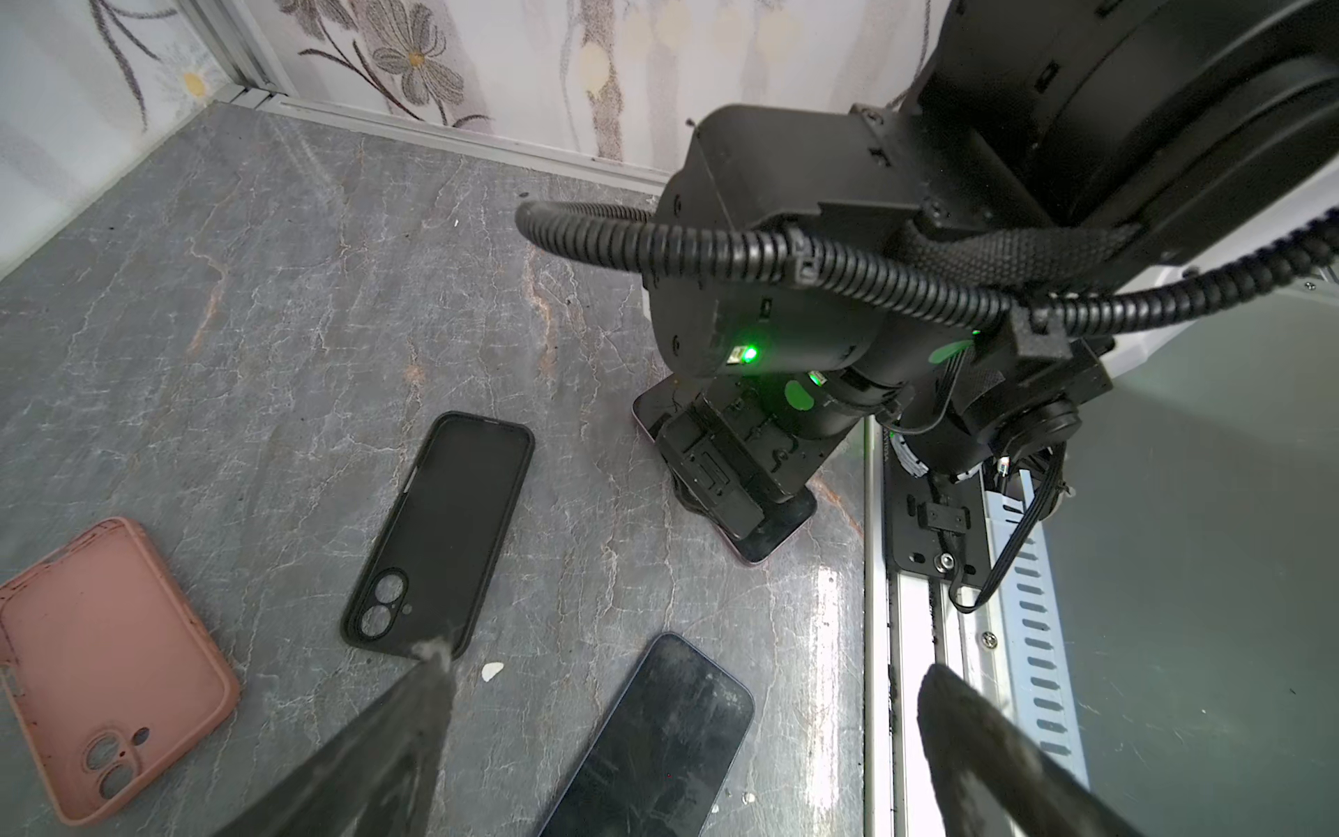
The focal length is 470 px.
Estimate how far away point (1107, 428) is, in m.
0.395
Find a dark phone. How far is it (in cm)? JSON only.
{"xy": [653, 768], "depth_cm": 25.9}
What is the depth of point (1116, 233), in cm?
10.2
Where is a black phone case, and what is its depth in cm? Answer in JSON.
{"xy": [434, 623], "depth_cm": 28.7}
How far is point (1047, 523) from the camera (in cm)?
35.1
